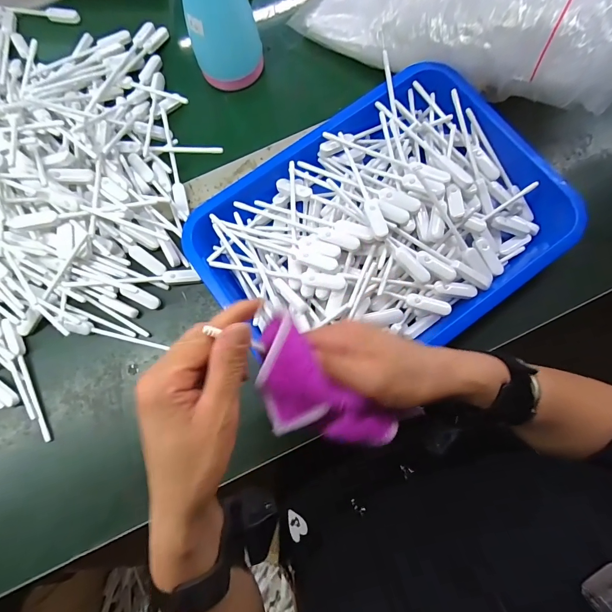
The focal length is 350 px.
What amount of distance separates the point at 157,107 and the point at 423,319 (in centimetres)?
41.3

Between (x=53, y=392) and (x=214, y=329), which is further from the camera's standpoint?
(x=53, y=392)

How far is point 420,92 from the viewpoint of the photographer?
39.7 cm

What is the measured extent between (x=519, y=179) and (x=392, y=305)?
203 millimetres

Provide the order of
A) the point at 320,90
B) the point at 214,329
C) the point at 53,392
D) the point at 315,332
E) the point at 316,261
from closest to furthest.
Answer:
1. the point at 214,329
2. the point at 315,332
3. the point at 316,261
4. the point at 53,392
5. the point at 320,90

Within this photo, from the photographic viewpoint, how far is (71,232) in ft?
1.251

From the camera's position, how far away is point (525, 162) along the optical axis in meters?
0.378

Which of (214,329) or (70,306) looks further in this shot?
(70,306)

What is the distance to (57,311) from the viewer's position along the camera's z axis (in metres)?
0.382

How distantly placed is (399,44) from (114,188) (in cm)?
36.8

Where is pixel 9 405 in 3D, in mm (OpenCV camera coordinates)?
(-316, 106, 376)

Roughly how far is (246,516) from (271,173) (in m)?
0.334

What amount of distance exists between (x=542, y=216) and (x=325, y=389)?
0.332 meters

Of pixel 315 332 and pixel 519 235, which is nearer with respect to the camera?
pixel 315 332

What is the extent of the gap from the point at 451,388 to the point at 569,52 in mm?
343

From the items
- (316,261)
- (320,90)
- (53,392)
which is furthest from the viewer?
(320,90)

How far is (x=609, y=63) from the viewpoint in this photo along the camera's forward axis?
0.318 metres

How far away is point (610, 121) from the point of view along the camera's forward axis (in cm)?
42.1

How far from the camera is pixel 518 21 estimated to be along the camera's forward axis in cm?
33.0

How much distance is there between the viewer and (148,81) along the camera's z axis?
46.0 centimetres

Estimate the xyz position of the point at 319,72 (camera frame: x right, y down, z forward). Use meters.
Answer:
(0.020, -0.329, 0.496)

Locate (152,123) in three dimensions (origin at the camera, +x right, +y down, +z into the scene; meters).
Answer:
(-0.187, -0.222, 0.431)

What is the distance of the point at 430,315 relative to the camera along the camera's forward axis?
0.361 m
